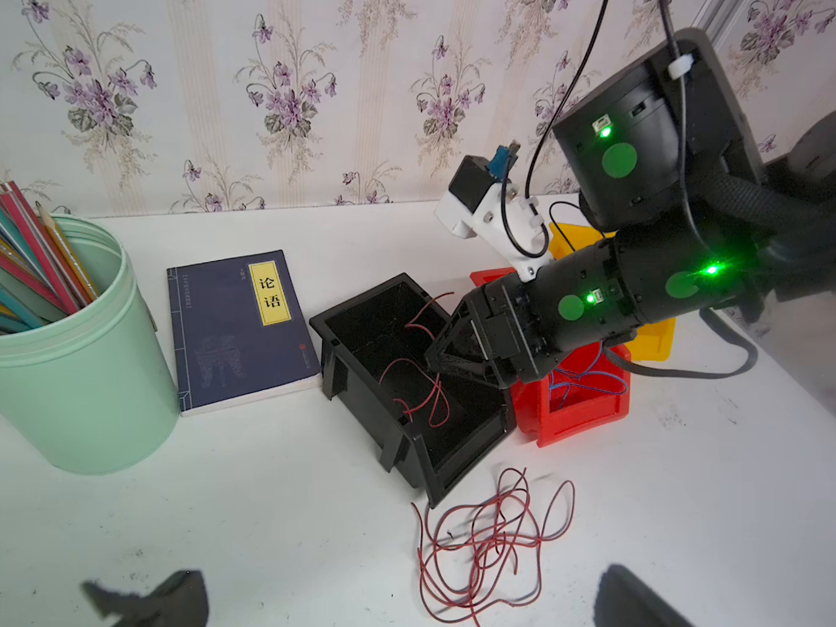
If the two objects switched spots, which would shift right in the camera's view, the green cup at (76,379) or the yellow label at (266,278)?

the green cup

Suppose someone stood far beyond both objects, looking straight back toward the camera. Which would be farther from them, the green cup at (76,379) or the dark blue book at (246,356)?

the green cup

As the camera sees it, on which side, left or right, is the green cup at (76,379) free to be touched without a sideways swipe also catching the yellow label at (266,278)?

left

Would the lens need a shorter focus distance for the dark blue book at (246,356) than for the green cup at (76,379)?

no

